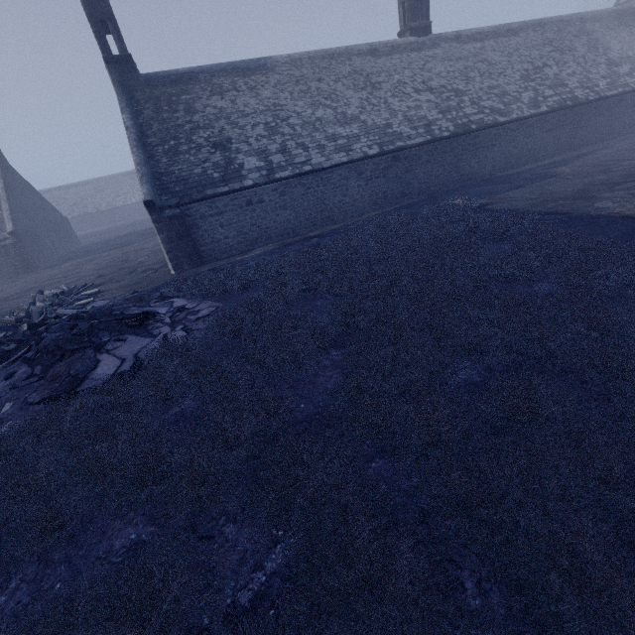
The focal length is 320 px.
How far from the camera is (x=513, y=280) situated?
271 inches

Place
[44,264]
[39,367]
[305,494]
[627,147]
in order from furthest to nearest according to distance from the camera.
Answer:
[44,264] > [627,147] > [39,367] > [305,494]

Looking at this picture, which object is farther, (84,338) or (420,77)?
(420,77)

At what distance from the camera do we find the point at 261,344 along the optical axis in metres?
6.21

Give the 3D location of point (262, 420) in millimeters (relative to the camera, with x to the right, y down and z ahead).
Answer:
(-768, 1433, 4430)

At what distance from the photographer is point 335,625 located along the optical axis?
223 centimetres

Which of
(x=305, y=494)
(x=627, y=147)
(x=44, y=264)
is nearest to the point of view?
(x=305, y=494)

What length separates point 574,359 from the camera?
4.29 metres

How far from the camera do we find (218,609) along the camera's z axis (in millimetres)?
2752

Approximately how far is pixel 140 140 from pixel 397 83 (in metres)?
15.1

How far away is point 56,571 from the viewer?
3492mm

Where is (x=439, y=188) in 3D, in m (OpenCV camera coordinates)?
(7.23, -7.70, 18.89)

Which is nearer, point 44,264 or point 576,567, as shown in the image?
point 576,567

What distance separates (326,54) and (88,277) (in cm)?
1983

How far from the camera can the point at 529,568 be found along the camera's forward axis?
230 cm

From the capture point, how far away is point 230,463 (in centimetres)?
409

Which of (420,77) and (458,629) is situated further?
(420,77)

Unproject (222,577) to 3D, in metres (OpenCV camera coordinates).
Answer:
(-0.87, 2.40, 2.93)

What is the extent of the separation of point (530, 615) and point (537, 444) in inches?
58.0

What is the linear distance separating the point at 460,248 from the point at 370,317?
423cm

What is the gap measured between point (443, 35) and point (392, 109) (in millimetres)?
9972

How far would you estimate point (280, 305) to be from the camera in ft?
28.0

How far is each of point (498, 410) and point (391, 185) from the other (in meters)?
16.4
